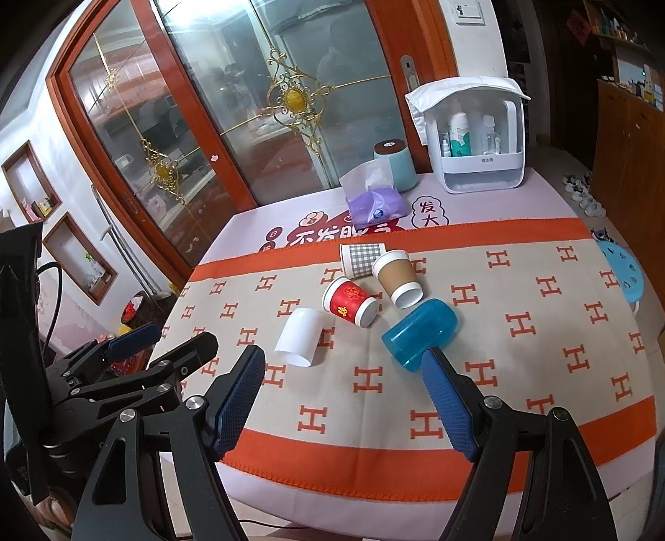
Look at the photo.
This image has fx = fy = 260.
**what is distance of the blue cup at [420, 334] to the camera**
about 37.1 cm

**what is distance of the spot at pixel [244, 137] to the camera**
about 82.2 cm

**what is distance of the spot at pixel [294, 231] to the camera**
about 77.4 cm

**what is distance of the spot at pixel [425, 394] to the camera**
about 33.7 cm

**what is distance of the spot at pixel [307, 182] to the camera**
about 94.6 cm

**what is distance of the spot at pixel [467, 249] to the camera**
about 50.0 cm

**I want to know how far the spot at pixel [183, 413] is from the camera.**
about 6.9 cm

